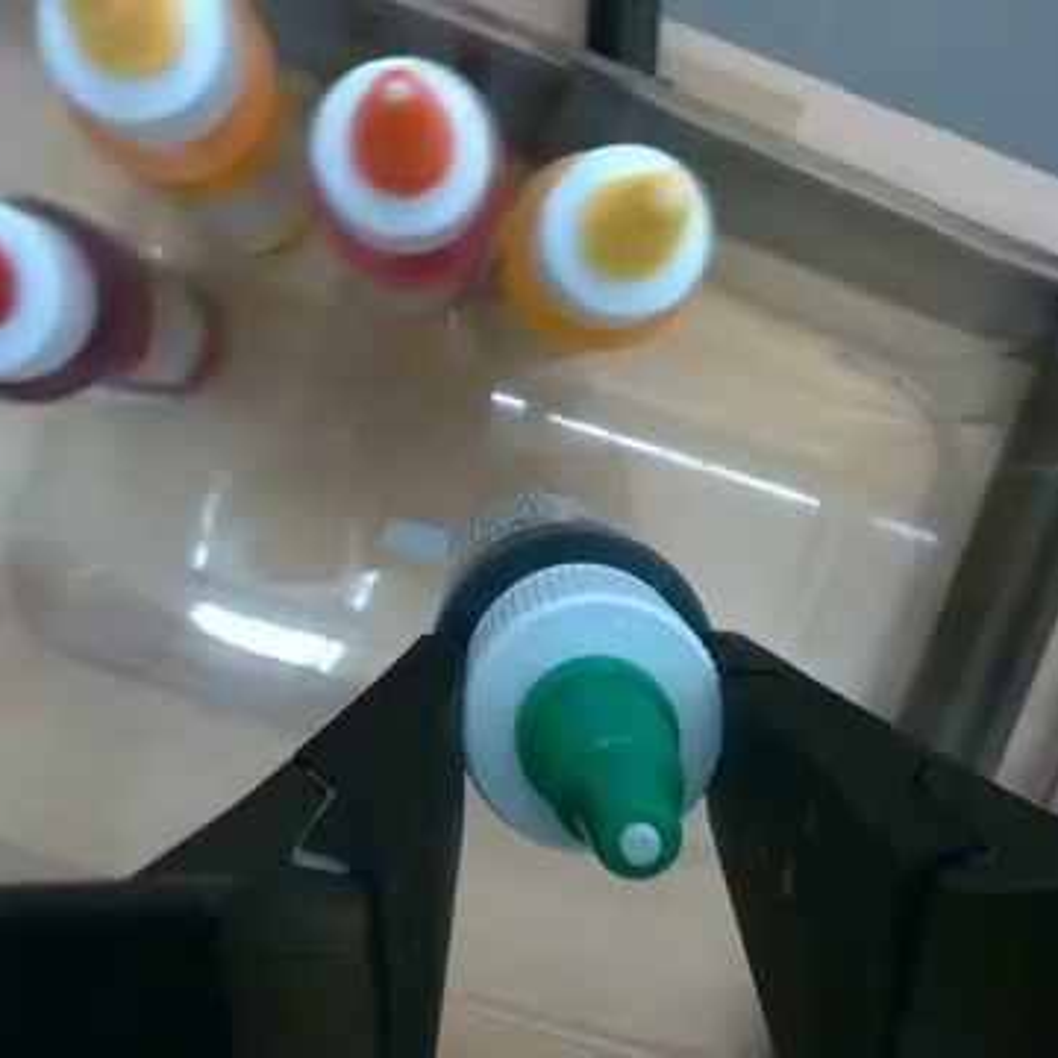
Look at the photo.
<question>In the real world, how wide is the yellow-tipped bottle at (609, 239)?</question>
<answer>3.2cm</answer>
